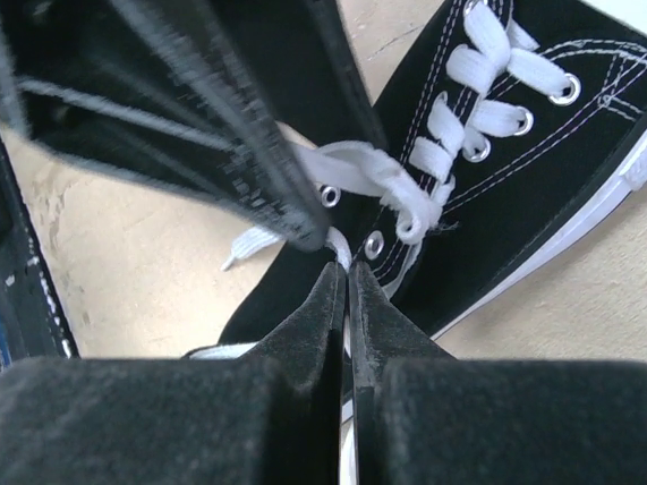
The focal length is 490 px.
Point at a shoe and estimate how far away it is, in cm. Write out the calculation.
Pixel: (542, 100)
Endpoints: (440, 7), (643, 184)
Apparent span = sqrt((643 - 440)^2 + (184 - 7)^2) = 269 px
Physical span ≈ 8.9 cm
Depth = focal length * physical span / apparent span = 490 * 8.9 / 269 = 16.2 cm
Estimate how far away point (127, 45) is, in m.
0.11
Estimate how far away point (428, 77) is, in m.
0.17
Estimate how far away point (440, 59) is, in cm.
17.0
